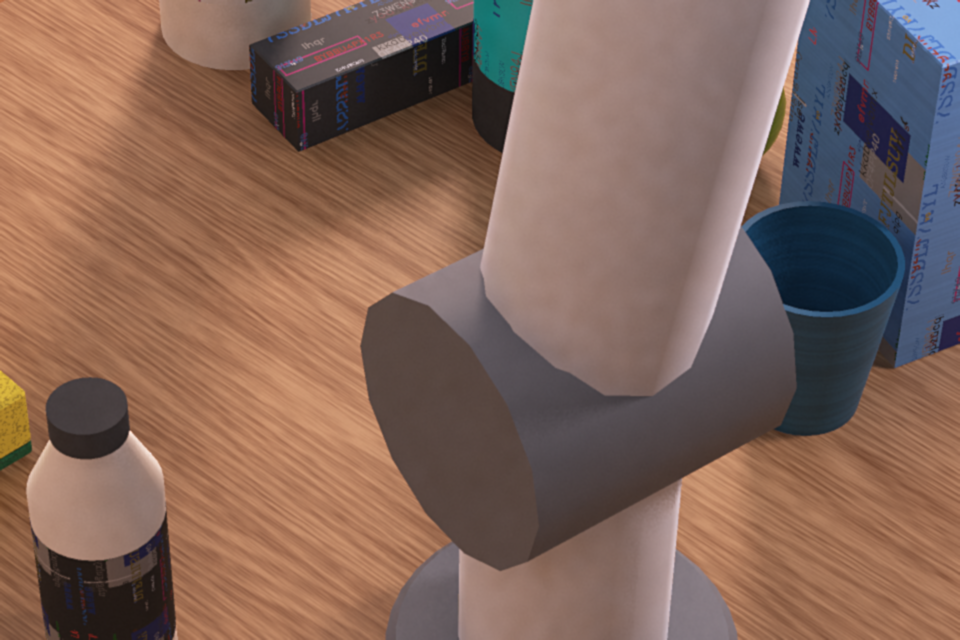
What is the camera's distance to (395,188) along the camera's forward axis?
1.359 meters

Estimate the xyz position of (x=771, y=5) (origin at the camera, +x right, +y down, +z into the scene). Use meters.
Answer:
(0.084, -0.090, 0.822)

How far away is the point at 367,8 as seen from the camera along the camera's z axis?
1.399 m

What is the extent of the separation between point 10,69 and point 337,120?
0.172 metres

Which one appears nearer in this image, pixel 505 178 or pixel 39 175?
pixel 505 178

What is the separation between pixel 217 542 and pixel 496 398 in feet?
0.922

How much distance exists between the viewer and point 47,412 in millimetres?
1051

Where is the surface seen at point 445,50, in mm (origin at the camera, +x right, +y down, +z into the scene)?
(-17, -131, 1394)

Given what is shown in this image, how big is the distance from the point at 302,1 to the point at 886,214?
1.120 feet

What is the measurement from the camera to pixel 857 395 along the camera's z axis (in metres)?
1.237

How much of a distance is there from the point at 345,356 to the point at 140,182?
6.11 inches

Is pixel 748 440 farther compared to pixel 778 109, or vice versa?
pixel 778 109

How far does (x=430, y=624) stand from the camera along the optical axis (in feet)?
3.659

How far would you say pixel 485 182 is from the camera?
1.364 m

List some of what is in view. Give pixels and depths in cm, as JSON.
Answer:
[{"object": "cup", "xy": [829, 277], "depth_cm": 125.0}]

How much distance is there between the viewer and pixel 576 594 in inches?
40.74

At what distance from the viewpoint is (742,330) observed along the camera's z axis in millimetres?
984

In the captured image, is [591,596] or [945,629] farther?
[945,629]
